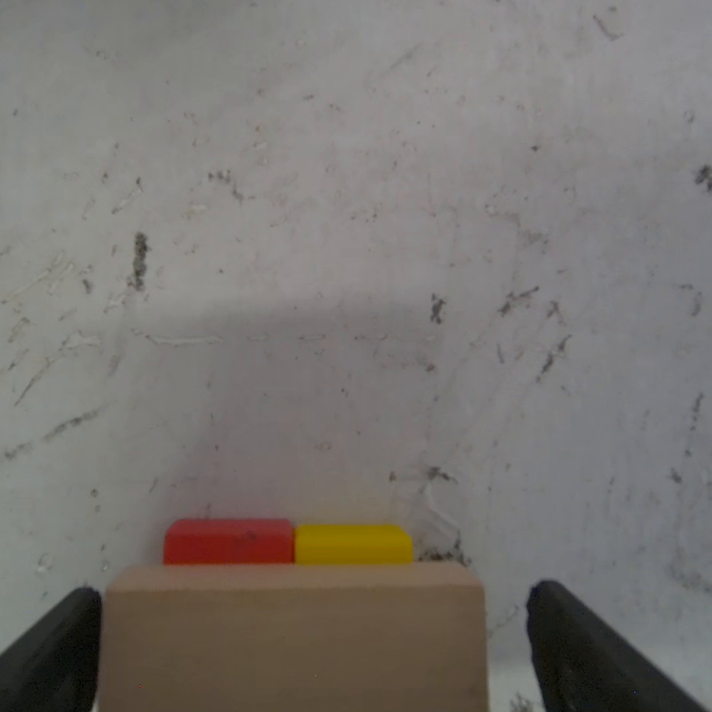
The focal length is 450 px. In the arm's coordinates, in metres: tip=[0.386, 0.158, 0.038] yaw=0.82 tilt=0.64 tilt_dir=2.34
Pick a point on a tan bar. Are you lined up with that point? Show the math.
Tan bar: pixel (292, 648)
Spot straight below the gripper: (306, 607)
Error right in the picture ≈ -0.004 m
Error up in the picture ≈ -0.005 m
Picture right, in the arm's axes = (cos(yaw), sin(yaw)) = (cos(0.82), sin(0.82)) = (0.682, 0.731)
Picture up, in the arm's axes = (-sin(yaw), cos(yaw)) = (-0.731, 0.682)
Move = error right × picture right + error up × picture up = -0.004 × (0.682, 0.731) + (-0.005) × (-0.731, 0.682) = (0.001, -0.006) m
Target = tip + move = (0.386, 0.158) + (0.001, -0.006) = (0.387, 0.152) m
Distance to move = √(0.001² + (-0.006)²) = 0.006 m
Lined up (within 0.02 m)? 0.006 < 0.02, so yes
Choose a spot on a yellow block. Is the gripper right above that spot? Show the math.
Yellow block: pixel (354, 544)
Spot straight below the gripper: (306, 607)
Error right in the picture ≈ 0.010 m
Error up in the picture ≈ 0.010 m
Picture right, in the arm's axes = (cos(yaw), sin(yaw)) = (cos(0.82), sin(0.82)) = (0.682, 0.731)
Picture up, in the arm's axes = (-sin(yaw), cos(yaw)) = (-0.731, 0.682)
Move = error right × picture right + error up × picture up = 0.010 × (0.682, 0.731) + 0.010 × (-0.731, 0.682) = (0.000, 0.014) m
Target = tip + move = (0.386, 0.158) + (0.000, 0.014) = (0.386, 0.172) m
Distance to move = √(0.000² + 0.014²) = 0.014 m
Lined up (within 0.02 m)? 0.014 < 0.02, so yes
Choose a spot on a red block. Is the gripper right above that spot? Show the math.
Red block: pixel (226, 541)
Spot straight below the gripper: (306, 607)
Error right in the picture ≈ -0.019 m
Error up in the picture ≈ 0.011 m
Picture right, in the arm's axes = (cos(yaw), sin(yaw)) = (cos(0.82), sin(0.82)) = (0.682, 0.731)
Picture up, in the arm's axes = (-sin(yaw), cos(yaw)) = (-0.731, 0.682)
Move = error right × picture right + error up × picture up = -0.019 × (0.682, 0.731) + 0.011 × (-0.731, 0.682) = (-0.021, -0.006) m
Target = tip + move = (0.386, 0.158) + (-0.021, -0.006) = (0.365, 0.152) m
Distance to move = √((-0.021)² + (-0.006)²) = 0.022 m
Lined up (within 0.02 m)? 0.022 ≥ 0.02, so no
